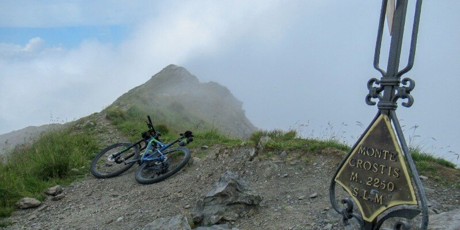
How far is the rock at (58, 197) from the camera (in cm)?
792.6
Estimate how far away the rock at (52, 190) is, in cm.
811.7
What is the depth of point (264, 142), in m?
7.793
